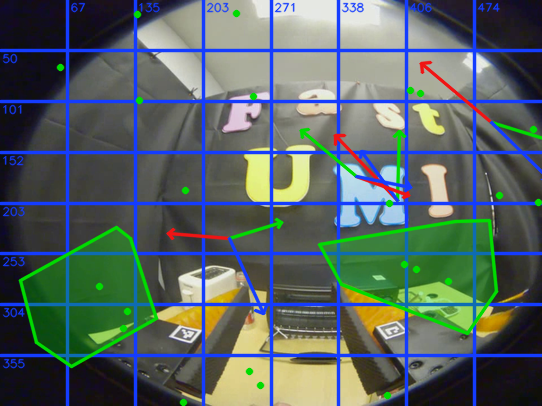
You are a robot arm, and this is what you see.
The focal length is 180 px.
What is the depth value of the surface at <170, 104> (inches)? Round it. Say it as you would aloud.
Thirty-eight inches.
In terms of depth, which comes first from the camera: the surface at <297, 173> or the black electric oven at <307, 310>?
The black electric oven at <307, 310>.
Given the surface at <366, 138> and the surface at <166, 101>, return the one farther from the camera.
The surface at <166, 101>.
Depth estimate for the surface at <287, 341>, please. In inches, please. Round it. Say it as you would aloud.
Fourteen inches.
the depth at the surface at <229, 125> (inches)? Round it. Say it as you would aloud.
Forty inches.
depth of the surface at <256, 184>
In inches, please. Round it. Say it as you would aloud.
Thirty-four inches.
